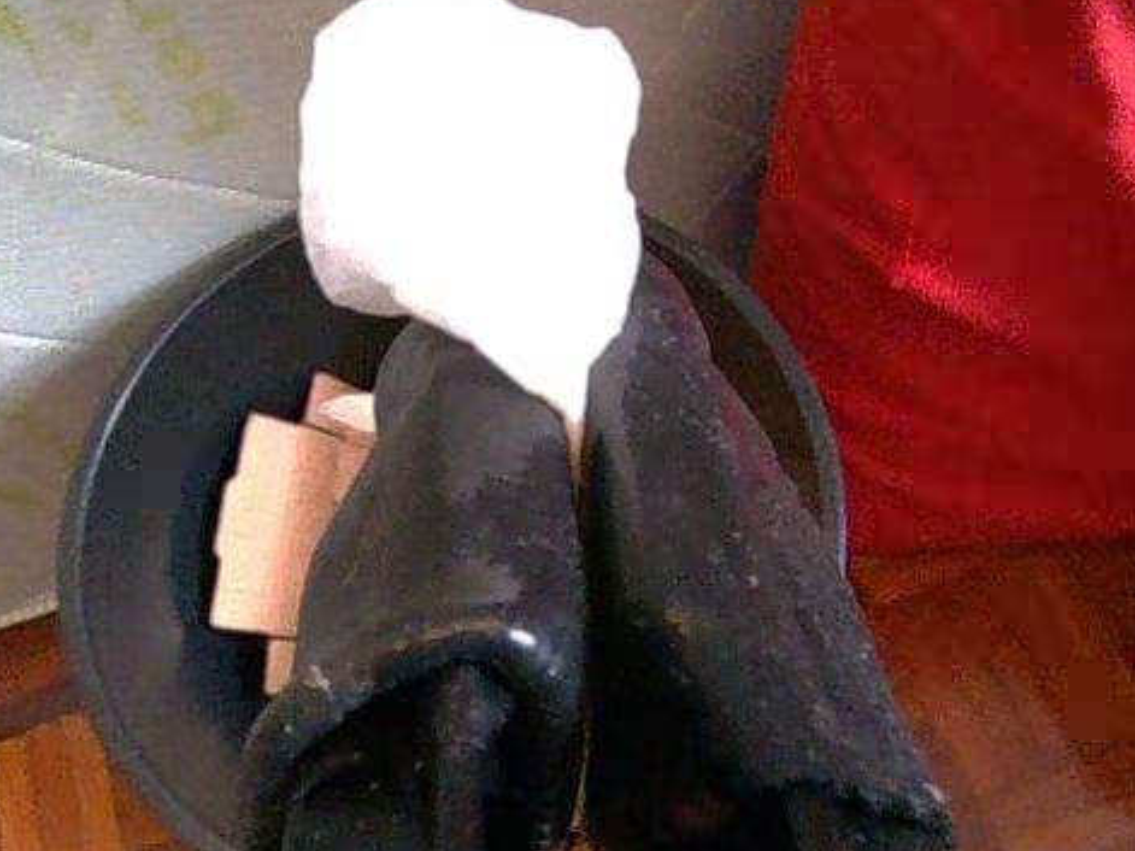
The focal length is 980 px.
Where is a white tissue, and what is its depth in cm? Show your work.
Location: (466, 198)
Opposite edges: (302, 116), (640, 250)
Size in pixels = sqrt((640 - 302)^2 + (250 - 116)^2) = 364 px
Physical size ≈ 2.7 cm
Depth = focal length * physical size / size in pixels = 980 * 2.7 / 364 = 7.3 cm
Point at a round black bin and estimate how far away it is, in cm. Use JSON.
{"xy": [172, 685], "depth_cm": 41.1}
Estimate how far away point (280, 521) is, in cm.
47.4
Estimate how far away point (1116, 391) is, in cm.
42.6
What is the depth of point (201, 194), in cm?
39.3
